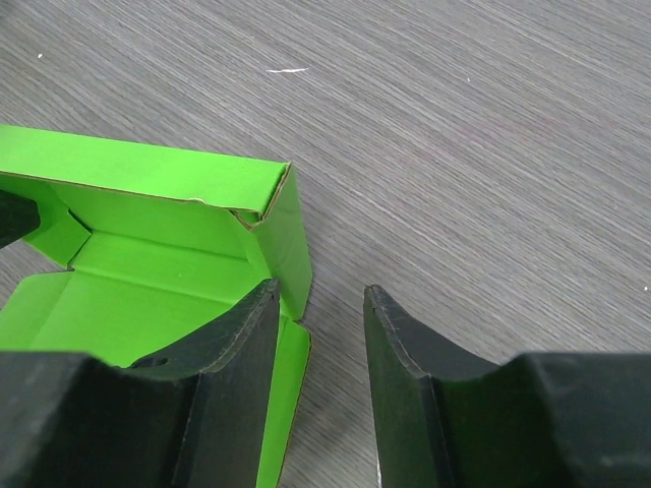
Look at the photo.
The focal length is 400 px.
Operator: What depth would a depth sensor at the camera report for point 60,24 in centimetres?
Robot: 25.9 cm
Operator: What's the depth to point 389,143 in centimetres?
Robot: 23.1 cm
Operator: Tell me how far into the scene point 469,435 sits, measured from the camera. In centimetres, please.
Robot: 5.0 cm
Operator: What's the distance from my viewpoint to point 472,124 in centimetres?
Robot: 23.5 cm
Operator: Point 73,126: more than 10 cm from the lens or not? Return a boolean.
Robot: true
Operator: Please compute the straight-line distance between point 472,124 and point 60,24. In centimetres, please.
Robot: 27.3 cm
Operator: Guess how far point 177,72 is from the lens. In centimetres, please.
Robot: 24.7 cm
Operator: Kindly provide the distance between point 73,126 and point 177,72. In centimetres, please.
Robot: 7.0 cm
